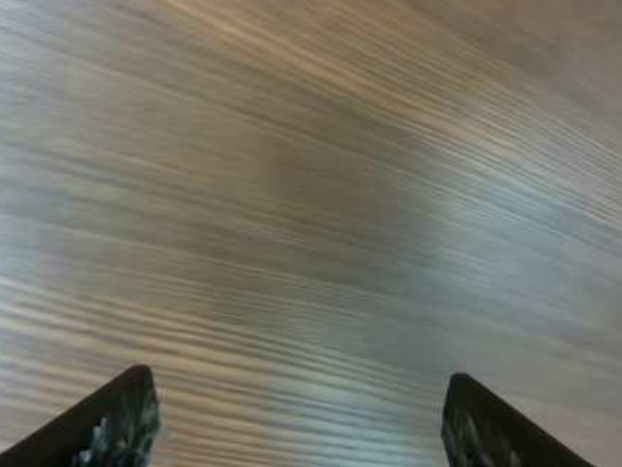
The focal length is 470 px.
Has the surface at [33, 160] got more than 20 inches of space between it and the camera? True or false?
false

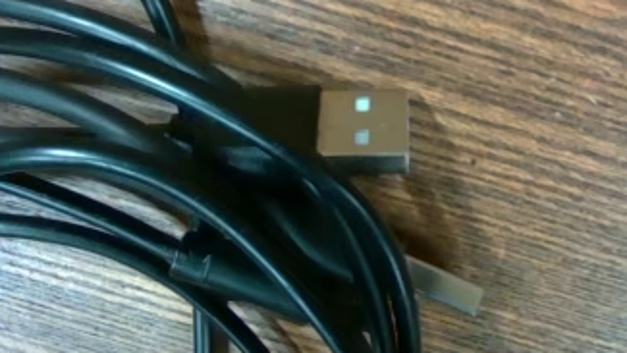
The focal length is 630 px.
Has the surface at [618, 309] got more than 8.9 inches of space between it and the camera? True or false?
false

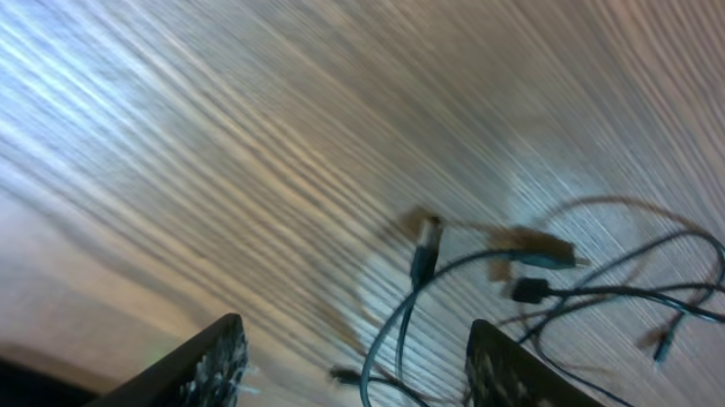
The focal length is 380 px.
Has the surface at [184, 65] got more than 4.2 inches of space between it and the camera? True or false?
true

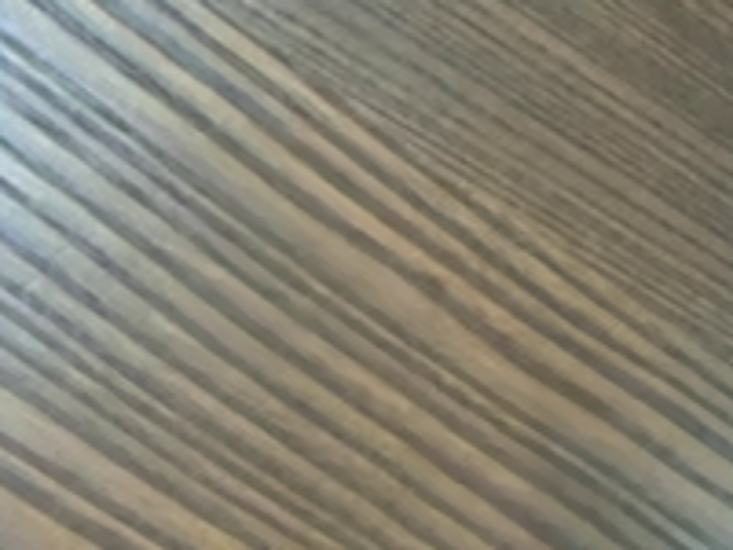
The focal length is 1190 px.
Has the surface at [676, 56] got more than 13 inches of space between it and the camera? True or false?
false

